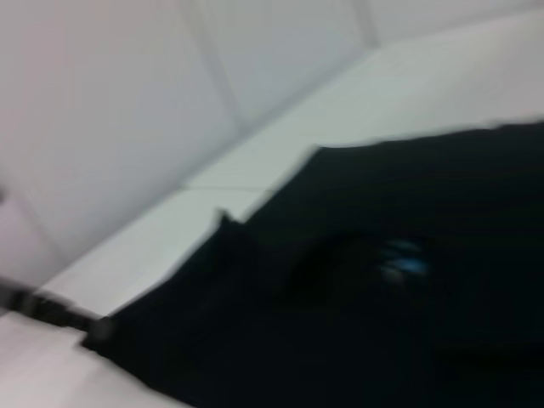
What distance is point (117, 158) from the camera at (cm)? 84.7
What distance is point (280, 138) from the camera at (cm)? 93.4
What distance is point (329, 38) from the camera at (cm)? 107.3
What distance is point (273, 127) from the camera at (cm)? 101.9
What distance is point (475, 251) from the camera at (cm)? 40.2
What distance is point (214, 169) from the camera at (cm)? 93.7
